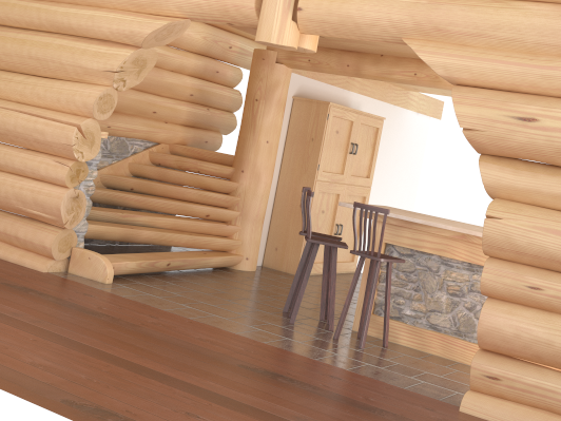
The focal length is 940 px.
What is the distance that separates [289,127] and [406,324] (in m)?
4.42

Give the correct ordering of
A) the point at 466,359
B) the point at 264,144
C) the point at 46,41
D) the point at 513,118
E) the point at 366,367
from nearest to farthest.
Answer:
1. the point at 513,118
2. the point at 366,367
3. the point at 466,359
4. the point at 46,41
5. the point at 264,144

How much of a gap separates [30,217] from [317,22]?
3.92 metres

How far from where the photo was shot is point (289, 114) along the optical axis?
13.0 meters

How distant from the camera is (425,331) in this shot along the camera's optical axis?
364 inches

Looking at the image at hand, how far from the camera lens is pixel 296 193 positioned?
1289 cm

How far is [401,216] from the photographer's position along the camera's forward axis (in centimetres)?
926

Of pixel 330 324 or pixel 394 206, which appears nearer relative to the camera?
pixel 330 324

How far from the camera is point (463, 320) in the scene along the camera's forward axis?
910 centimetres

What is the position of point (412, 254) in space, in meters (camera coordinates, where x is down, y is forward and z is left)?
(0.44, 9.42, -1.32)

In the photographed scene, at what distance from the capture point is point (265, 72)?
1218 cm

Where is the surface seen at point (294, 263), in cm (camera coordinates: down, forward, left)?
(71, 1288, -19)

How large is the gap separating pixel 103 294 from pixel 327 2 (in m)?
3.48

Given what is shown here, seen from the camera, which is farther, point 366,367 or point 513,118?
point 366,367

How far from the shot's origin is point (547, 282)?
7020 mm

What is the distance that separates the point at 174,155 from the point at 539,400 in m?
6.89

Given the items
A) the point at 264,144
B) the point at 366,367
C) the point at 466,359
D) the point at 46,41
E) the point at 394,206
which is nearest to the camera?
the point at 366,367

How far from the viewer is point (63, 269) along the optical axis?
9.78 m

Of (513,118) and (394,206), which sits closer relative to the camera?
(513,118)

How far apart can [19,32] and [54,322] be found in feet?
13.0

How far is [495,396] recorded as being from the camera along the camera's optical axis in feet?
23.8

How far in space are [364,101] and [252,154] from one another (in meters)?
3.29

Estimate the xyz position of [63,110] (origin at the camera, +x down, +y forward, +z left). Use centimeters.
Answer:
(-105, 971, 227)
